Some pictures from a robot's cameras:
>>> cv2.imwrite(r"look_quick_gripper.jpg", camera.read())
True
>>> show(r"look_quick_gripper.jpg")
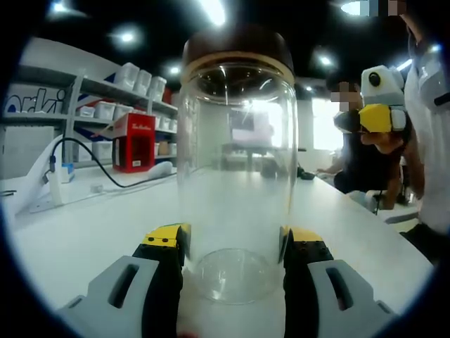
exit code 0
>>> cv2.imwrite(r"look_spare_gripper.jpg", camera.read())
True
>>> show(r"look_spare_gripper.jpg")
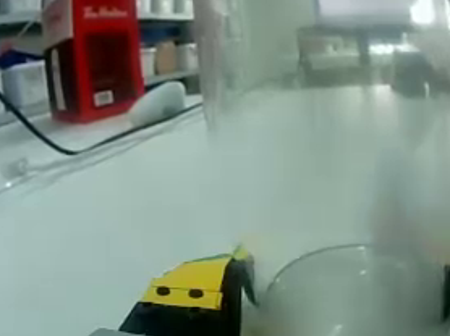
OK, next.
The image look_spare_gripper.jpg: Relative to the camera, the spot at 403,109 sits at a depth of 72 millimeters.
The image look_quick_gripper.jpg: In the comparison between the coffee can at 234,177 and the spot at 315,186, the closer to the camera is the coffee can at 234,177.
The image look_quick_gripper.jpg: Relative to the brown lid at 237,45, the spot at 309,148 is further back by 3843 millimeters.
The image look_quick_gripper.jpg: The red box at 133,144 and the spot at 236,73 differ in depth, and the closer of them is the spot at 236,73.
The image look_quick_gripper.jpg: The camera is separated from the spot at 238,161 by 69 millimeters.
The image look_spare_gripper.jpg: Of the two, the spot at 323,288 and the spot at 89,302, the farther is the spot at 89,302.
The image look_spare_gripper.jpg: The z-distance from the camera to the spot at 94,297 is 152 millimeters.
